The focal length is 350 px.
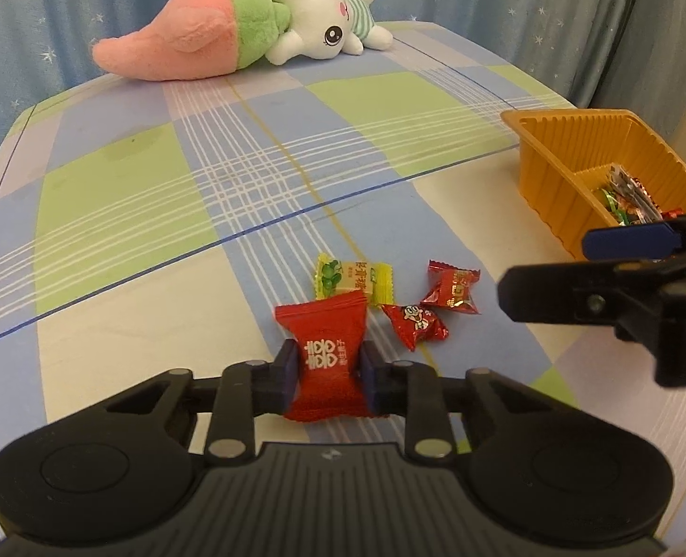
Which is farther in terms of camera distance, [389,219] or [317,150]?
[317,150]

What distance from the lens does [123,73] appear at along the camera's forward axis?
323 mm

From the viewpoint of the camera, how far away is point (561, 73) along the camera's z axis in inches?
36.91

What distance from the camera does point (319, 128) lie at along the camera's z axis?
0.981ft

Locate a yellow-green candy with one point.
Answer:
[354, 282]

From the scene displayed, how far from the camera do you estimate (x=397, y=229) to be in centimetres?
23.8

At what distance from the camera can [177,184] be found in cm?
24.9

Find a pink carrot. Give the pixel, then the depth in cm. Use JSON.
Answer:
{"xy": [246, 25], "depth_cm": 29.1}

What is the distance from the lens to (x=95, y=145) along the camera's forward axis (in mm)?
276

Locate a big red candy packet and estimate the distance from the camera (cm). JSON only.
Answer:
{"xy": [323, 358], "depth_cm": 14.3}

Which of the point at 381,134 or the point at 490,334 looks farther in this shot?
the point at 381,134

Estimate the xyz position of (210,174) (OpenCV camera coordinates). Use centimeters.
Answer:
(-10.4, -8.2, 25.6)

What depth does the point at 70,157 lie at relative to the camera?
10.44 inches

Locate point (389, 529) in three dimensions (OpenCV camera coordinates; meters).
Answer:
(0.008, 0.039, 0.044)

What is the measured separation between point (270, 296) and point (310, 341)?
0.06 metres

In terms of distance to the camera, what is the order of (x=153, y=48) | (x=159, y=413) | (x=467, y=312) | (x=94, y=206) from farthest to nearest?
(x=153, y=48)
(x=94, y=206)
(x=467, y=312)
(x=159, y=413)

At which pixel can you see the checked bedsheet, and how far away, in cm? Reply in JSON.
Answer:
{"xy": [151, 200], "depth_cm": 23.8}

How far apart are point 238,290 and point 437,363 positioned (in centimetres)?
12.2

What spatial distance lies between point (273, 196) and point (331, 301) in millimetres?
116

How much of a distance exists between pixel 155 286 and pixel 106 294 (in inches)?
1.47

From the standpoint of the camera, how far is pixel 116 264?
8.02 inches
